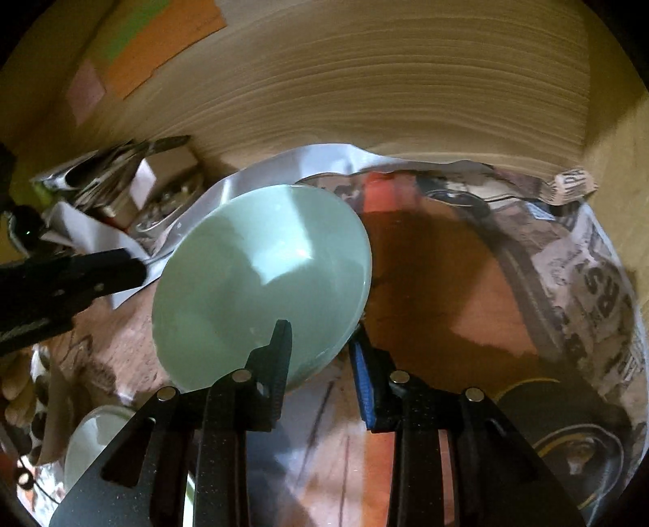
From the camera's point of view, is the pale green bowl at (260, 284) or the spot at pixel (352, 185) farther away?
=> spot at pixel (352, 185)
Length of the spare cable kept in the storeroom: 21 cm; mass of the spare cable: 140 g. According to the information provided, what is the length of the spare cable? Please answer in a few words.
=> 21 cm
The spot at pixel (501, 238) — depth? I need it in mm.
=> 156
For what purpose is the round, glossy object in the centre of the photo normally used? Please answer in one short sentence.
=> It is normally used for holding or serving food.
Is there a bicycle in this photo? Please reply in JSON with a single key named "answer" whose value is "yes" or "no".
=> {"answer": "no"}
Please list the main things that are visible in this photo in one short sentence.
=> The photo shows pale green bowls, black gripper fingers, a printed sheet with orange areas, a wood-grain surface and assorted clutter.
